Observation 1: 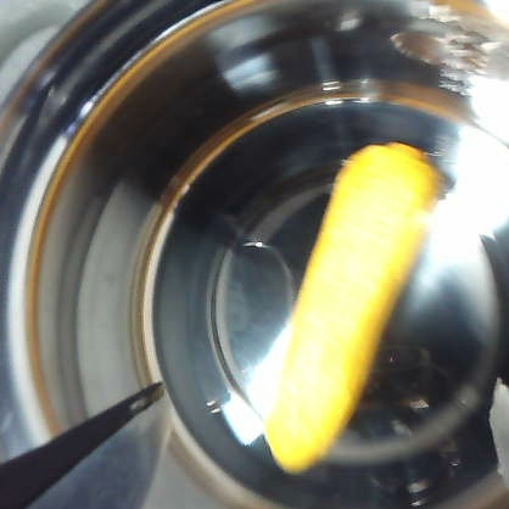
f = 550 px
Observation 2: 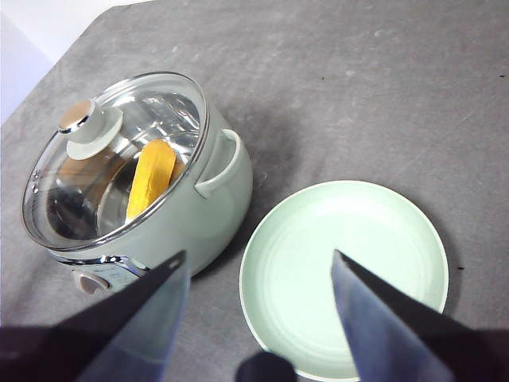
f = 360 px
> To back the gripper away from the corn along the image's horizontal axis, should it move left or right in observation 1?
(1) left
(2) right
(1)
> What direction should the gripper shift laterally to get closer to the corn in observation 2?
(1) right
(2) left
(2)
